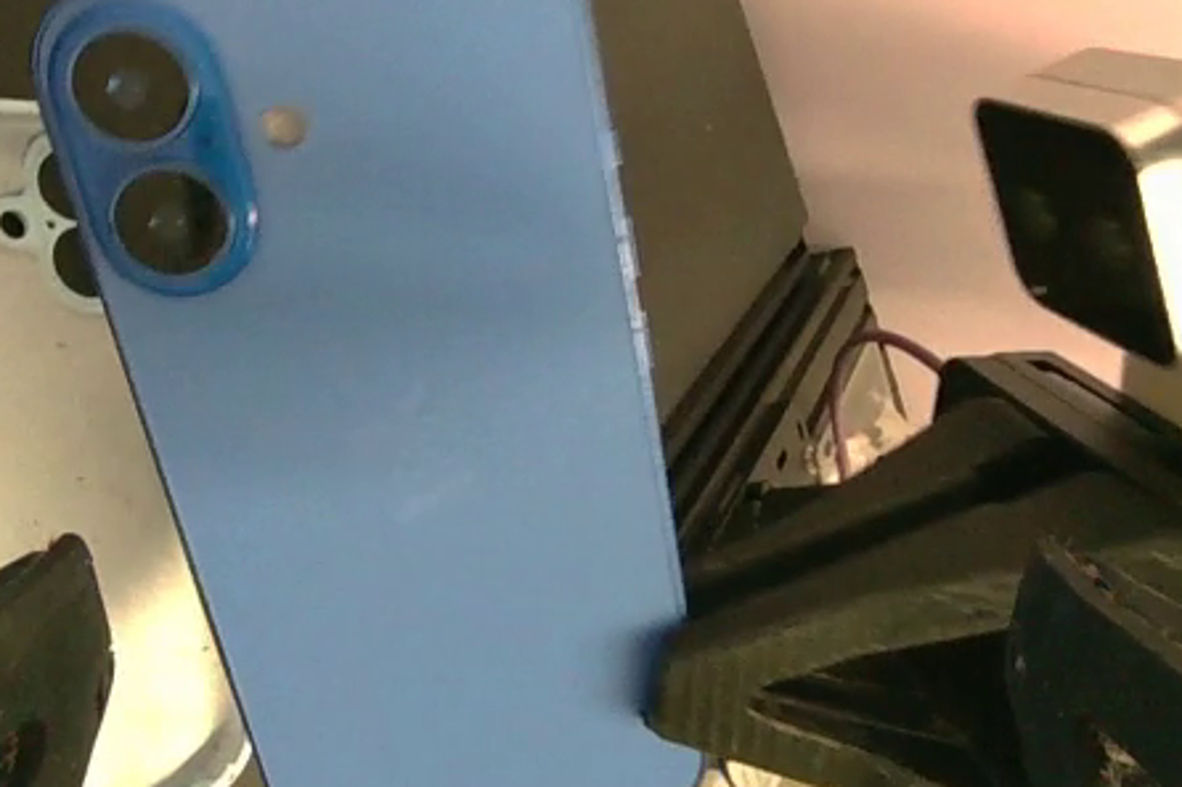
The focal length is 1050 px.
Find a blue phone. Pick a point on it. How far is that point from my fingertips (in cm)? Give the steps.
Where the fingertips would meet: at (558, 611), depth ≈ 9.6 cm
Blue phone: at (340, 157), depth ≈ 12.9 cm
Forward = object depth − fingertip depth = 12.9 − 9.6 = 3.3 cm
Right of the fingertips ≈ -2.7 cm
Down from the fingertips ≈ -4.5 cm
Total distance = √(forward² + right² + down²) = √(3.3² + (-2.7)² + (-4.5)²) = 6.2 cm
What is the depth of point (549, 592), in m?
0.152
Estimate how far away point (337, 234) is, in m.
0.132
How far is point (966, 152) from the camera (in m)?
0.675
